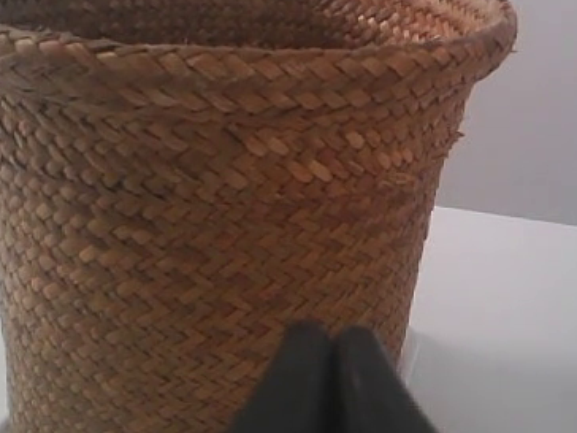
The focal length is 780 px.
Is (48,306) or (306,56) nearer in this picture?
(306,56)

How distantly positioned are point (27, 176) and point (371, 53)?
0.134 meters

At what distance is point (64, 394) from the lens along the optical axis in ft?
1.141

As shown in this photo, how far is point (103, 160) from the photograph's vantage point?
0.867 feet

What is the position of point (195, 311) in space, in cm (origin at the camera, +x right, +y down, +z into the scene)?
(-3.4, 3.5, 29.3)

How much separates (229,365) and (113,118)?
0.111m

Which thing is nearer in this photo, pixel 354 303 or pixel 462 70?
pixel 462 70

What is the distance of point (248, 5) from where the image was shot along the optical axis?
45.4 cm

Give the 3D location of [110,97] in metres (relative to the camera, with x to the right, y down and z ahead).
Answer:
(-0.053, -0.035, 0.233)

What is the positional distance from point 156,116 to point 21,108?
5.4 cm

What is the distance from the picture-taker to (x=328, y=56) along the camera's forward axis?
230 mm

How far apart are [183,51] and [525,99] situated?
832 millimetres

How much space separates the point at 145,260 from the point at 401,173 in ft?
0.322

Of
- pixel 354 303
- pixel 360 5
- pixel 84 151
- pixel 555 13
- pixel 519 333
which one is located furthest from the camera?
pixel 555 13

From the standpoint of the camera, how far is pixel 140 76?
227 millimetres

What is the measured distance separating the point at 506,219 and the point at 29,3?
1.506 feet

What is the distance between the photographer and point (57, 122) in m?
0.261

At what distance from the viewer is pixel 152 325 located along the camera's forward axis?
301mm

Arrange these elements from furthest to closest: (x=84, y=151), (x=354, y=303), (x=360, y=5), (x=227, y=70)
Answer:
(x=360, y=5)
(x=354, y=303)
(x=84, y=151)
(x=227, y=70)

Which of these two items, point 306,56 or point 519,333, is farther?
point 519,333

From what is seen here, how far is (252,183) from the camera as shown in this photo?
261 mm

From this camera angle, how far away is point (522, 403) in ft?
1.498

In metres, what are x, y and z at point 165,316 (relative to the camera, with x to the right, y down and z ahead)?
(-0.046, 0.037, 0.297)
